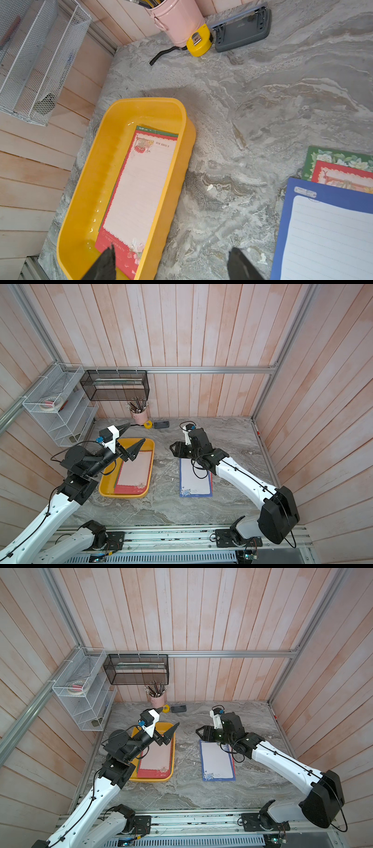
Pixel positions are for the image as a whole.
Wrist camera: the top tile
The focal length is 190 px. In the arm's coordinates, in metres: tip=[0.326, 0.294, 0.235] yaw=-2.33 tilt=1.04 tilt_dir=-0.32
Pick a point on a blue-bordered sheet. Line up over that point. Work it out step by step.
Blue-bordered sheet: at (356, 249)
Spot straight below the gripper: (268, 252)
Gap right in the image ≈ 0.089 m
Gap up in the image ≈ 0.005 m
Image right, in the arm's axes = (cos(yaw), sin(yaw)) = (cos(-2.33), sin(-2.33)) = (-0.688, -0.725)
Image up, in the arm's axes = (-sin(yaw), cos(yaw)) = (0.725, -0.688)
Move = gap right × image right + gap up × image up = 0.089 × (-0.688, -0.725) + 0.005 × (0.725, -0.688) = (-0.058, -0.068) m
Target = tip + move = (0.326, 0.294) + (-0.058, -0.068) = (0.268, 0.226) m
Length of the move = √((-0.058)² + (-0.068)²) = 0.089 m
Lined up before the move (within 0.02 m)? 0.089 ≥ 0.02, so no
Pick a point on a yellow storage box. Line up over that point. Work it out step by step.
Yellow storage box: at (75, 218)
Spot straight below the gripper: (268, 252)
Gap right in the image ≈ -0.380 m
Gap up in the image ≈ 0.055 m
Image right, in the arm's axes = (cos(yaw), sin(yaw)) = (cos(-2.33), sin(-2.33)) = (-0.688, -0.725)
Image up, in the arm's axes = (-sin(yaw), cos(yaw)) = (0.725, -0.688)
Move = gap right × image right + gap up × image up = -0.380 × (-0.688, -0.725) + 0.055 × (0.725, -0.688) = (0.301, 0.238) m
Target = tip + move = (0.326, 0.294) + (0.301, 0.238) = (0.627, 0.532) m
Length of the move = √(0.301² + 0.238²) = 0.384 m
Lined up before the move (within 0.02 m)? 0.384 ≥ 0.02, so no
